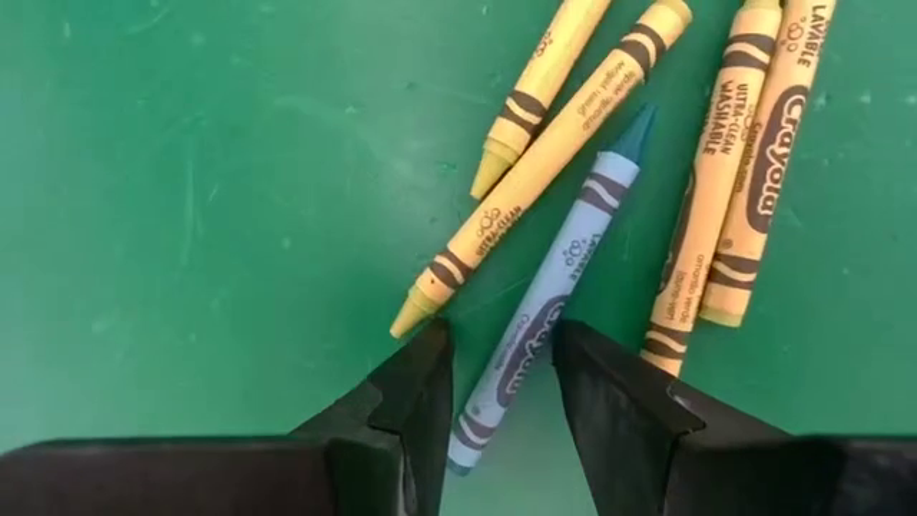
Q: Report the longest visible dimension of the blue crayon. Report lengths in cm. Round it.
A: about 9 centimeters
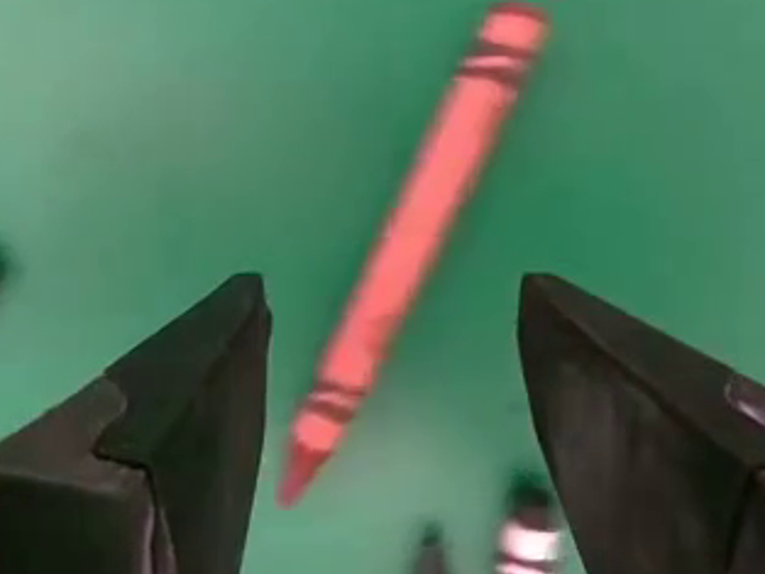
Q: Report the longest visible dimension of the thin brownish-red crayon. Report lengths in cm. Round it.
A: about 10 centimeters
